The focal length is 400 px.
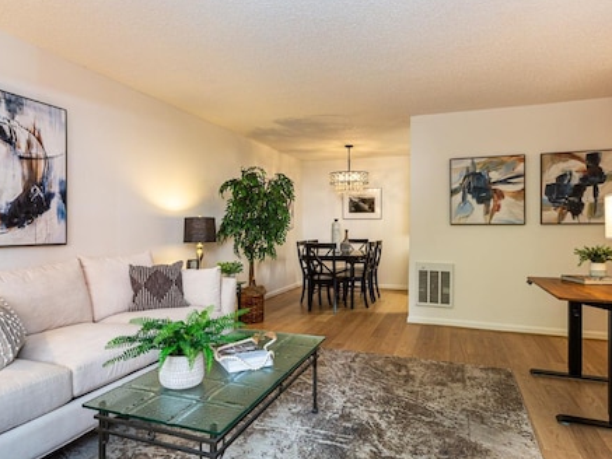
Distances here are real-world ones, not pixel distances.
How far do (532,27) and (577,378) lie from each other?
8.27ft

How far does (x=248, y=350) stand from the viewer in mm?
2053

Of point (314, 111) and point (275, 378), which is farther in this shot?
point (314, 111)

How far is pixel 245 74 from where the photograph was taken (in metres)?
3.37

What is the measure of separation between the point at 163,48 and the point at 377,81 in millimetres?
1796

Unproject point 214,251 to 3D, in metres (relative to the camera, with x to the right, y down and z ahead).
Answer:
(-1.14, 0.27, 4.99)

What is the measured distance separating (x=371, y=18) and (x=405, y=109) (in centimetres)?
208

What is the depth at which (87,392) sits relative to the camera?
6.84 ft

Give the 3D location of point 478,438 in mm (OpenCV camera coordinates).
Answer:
(931, 1134, 2172)

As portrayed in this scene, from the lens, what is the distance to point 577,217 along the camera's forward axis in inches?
165

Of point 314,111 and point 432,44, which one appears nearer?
point 432,44

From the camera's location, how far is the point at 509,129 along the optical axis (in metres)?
4.42

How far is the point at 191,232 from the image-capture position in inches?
165

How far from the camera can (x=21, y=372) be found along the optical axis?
1825 mm

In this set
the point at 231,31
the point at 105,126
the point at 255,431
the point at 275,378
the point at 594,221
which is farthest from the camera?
the point at 594,221

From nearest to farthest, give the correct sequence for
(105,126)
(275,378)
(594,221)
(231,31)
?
(275,378), (231,31), (105,126), (594,221)

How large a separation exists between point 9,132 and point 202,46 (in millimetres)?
1430

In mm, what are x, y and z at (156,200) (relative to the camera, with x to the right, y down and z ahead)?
(-1530, -292, 4057)

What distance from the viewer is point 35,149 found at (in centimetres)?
286

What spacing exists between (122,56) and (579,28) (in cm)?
319

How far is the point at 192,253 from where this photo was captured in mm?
4582

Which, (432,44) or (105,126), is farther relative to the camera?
(105,126)

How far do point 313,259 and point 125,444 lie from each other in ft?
12.5
